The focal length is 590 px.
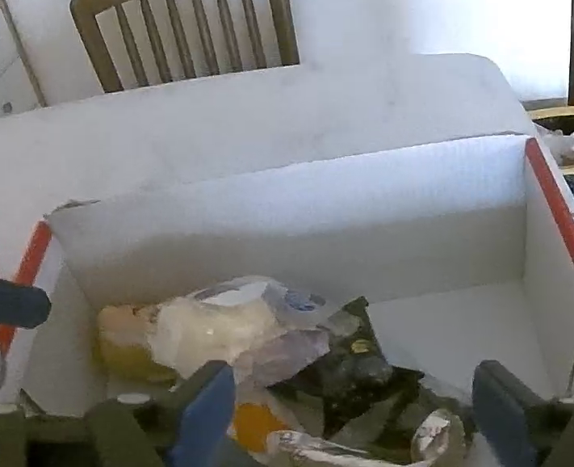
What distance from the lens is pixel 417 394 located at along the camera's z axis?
280mm

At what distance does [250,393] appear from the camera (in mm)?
287

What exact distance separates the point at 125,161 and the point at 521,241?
38.6 centimetres

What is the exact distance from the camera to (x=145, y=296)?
0.363m

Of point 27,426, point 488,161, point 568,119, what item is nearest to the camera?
point 27,426

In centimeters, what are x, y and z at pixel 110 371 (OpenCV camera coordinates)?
(-10.9, 8.3, 35.2)

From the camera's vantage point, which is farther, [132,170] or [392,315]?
[132,170]

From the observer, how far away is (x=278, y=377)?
29.0 centimetres

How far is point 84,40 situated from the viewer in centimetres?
116.2

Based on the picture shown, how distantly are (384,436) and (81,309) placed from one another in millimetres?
191

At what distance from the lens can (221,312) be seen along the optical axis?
0.280 m

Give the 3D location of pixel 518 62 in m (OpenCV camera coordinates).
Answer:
(0.516, -0.389, 1.254)

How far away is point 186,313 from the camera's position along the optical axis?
0.926 feet

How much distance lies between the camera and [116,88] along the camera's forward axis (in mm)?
1253

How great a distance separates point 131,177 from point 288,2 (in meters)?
0.752

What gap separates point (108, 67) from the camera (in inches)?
48.04

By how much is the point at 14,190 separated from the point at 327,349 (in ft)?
1.433

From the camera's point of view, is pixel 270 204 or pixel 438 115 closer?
pixel 270 204

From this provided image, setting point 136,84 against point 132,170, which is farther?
point 136,84

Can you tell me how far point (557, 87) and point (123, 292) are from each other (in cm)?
123.3

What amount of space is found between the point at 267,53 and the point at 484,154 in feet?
3.395

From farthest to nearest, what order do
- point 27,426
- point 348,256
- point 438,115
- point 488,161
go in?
point 438,115, point 348,256, point 488,161, point 27,426

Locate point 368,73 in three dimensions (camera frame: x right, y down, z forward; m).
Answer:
(0.081, -0.162, 0.594)
